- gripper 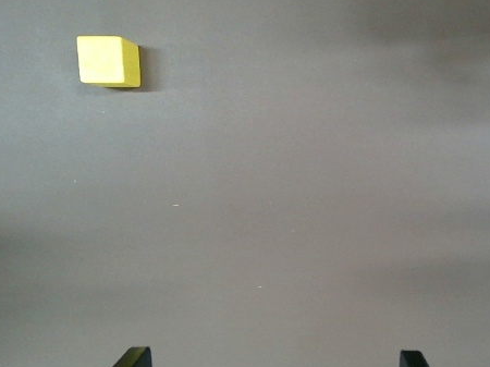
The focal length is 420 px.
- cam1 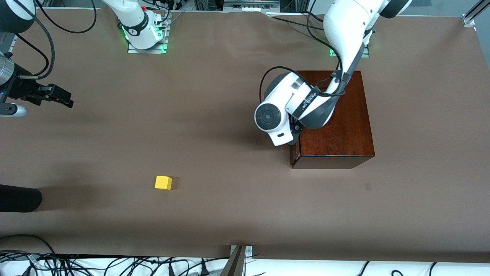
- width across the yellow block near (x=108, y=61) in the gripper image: 7 centimetres
